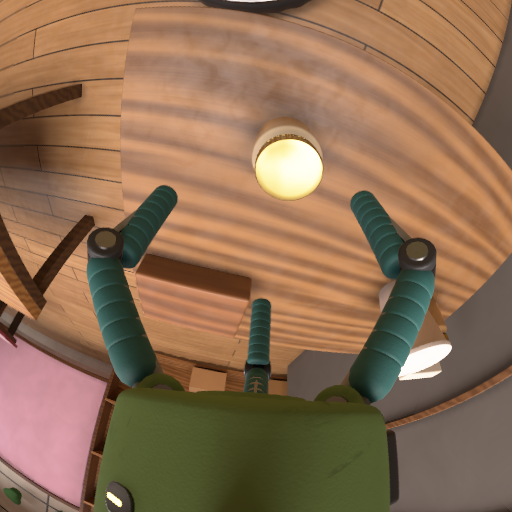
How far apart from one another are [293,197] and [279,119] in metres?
0.10

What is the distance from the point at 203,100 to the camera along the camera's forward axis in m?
0.24

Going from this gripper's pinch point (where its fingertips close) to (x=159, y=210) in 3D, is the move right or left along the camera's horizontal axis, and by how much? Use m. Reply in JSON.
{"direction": "left", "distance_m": 0.046}

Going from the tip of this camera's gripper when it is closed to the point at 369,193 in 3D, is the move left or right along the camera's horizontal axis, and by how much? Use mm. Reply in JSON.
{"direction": "right", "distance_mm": 50}

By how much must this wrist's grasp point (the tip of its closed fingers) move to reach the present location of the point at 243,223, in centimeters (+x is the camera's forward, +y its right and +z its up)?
(24.1, -2.4, 4.3)

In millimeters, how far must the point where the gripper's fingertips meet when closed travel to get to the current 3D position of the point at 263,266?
306

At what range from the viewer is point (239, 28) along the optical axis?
0.18 m

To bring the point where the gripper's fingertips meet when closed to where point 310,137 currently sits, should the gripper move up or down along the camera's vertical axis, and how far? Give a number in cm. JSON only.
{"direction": "up", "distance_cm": 10.9}

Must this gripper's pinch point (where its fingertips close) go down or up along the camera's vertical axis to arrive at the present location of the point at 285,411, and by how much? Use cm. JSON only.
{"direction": "down", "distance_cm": 3.4}

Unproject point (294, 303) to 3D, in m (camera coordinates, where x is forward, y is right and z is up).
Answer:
(0.508, 0.086, -0.106)

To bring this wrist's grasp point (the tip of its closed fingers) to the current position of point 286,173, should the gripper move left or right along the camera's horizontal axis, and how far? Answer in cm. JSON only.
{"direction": "right", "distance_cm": 2.5}

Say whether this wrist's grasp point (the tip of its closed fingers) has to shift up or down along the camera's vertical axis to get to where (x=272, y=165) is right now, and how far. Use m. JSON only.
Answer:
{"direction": "up", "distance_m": 0.074}

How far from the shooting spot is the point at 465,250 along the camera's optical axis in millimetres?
366

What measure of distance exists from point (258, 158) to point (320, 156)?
58 millimetres

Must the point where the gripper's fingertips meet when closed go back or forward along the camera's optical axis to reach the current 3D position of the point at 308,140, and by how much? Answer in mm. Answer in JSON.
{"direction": "forward", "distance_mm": 75}

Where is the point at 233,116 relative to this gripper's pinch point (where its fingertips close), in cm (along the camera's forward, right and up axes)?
(12.7, -3.2, 16.7)

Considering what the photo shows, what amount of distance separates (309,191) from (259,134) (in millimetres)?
86

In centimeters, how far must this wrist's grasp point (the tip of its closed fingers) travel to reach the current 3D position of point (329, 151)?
22.0

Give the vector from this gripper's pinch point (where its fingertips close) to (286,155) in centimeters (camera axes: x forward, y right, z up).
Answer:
(6.5, 2.4, 8.1)

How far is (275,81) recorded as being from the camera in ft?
0.73
